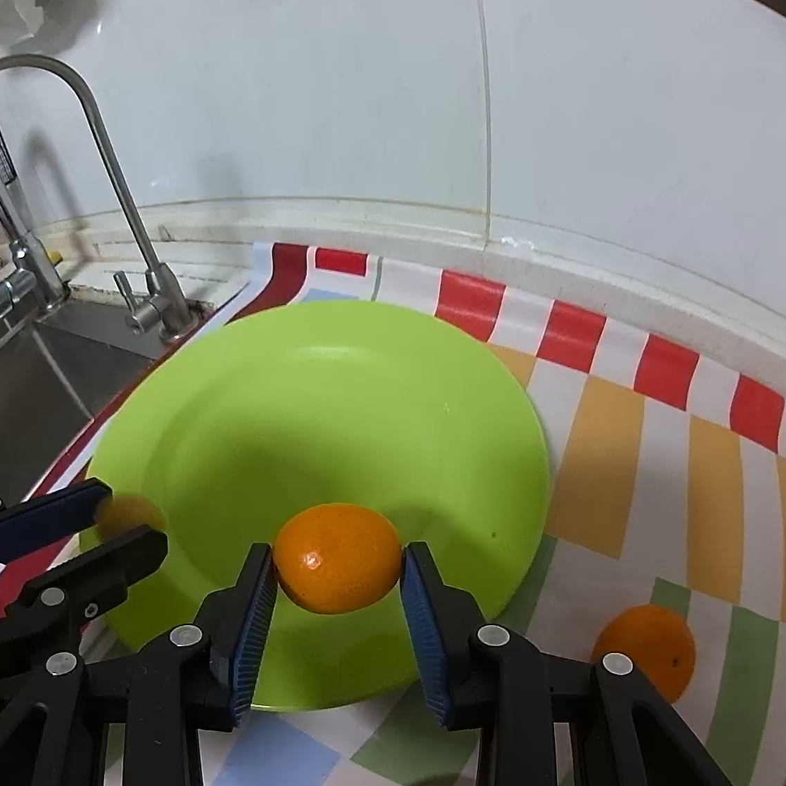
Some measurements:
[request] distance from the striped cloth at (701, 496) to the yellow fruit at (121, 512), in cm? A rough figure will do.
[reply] approx 26 centimetres
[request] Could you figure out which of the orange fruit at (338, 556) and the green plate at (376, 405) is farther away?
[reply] The green plate.
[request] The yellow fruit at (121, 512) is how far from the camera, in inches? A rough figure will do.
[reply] That's 6 inches.
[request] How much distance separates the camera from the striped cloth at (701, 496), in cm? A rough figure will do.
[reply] About 15 centimetres.
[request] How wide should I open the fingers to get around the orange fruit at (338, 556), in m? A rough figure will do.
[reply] Somewhere near 0.03 metres.
